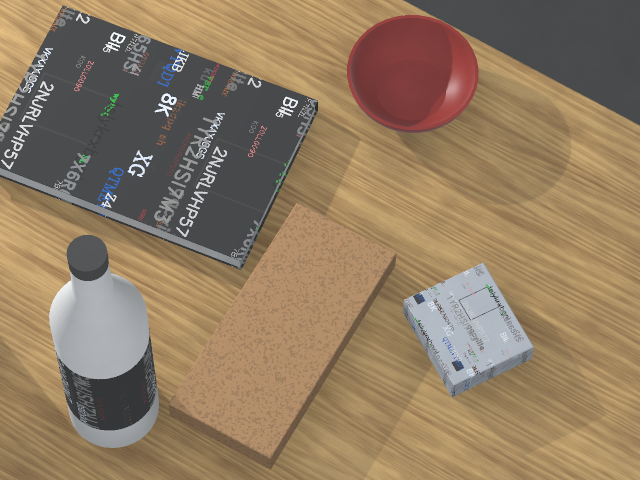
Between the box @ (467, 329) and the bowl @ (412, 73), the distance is 0.3 meters.
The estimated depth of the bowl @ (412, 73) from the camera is 2.3 meters.
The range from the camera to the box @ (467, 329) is 2.2 meters.
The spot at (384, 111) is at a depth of 2.3 meters.
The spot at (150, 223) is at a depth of 2.2 meters.
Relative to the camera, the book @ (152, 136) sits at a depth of 2.3 meters.
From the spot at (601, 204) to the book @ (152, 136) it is 0.4 meters.
